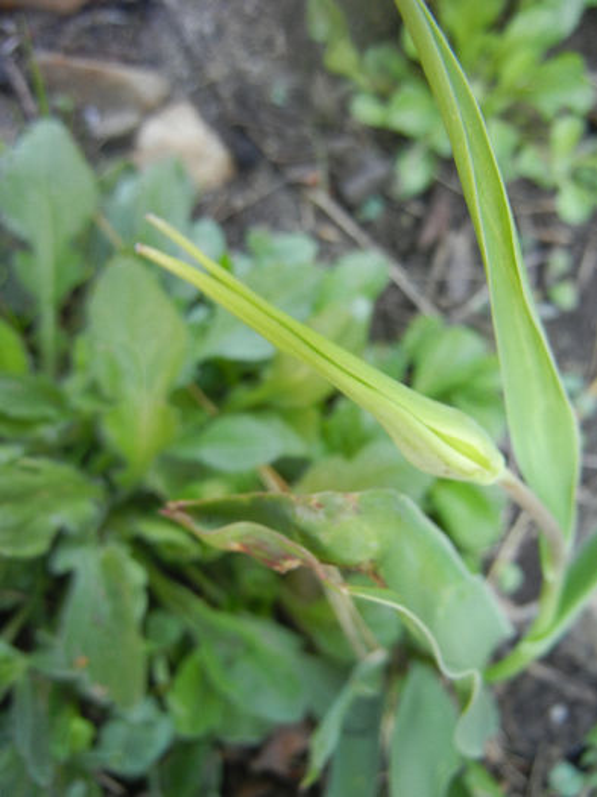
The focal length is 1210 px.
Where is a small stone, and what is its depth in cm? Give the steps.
Position in the image: (104, 90)
Edge pixels: (37, 63), (155, 107)
Span in the image = sqrt((155 - 37)**2 + (107 - 63)**2) = 126 px
Real span ~ 4.3 cm
Depth = focal length * real span / span in the image = 1210 * 4.3 / 126 = 41.3 cm
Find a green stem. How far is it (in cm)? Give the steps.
Position in the image: (547, 586)
Edge pixels: (524, 668), (538, 498)
Span in the image = sqrt((538 - 524)**2 + (668 - 498)**2) = 171 px
Real span ~ 3.9 cm
Depth = focal length * real span / span in the image = 1210 * 3.9 / 171 = 27.6 cm
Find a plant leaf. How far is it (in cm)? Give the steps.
Position in the image: (382, 557)
Edge pixels: (178, 503), (494, 645)
Span in the image = sqrt((494 - 178)**2 + (645 - 503)**2) = 346 px
Real span ~ 7.0 cm
Depth = focal length * real span / span in the image = 1210 * 7.0 / 346 = 24.5 cm
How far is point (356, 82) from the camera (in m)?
0.430
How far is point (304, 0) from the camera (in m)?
0.406
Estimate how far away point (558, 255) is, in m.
0.435
